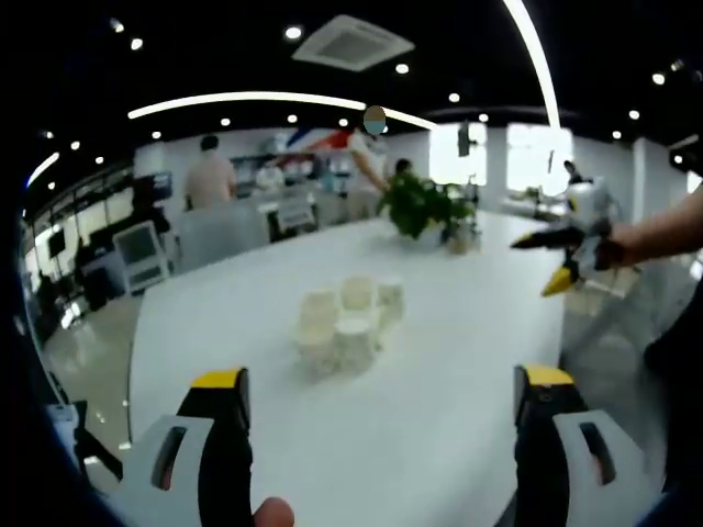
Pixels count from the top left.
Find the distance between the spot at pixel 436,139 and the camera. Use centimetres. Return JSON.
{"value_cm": 500}
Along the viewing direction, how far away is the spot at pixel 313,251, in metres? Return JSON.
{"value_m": 0.97}
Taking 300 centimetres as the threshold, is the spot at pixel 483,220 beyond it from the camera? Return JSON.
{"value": false}
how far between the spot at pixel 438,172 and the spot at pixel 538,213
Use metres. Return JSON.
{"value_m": 3.25}
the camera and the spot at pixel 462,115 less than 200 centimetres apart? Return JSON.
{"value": false}
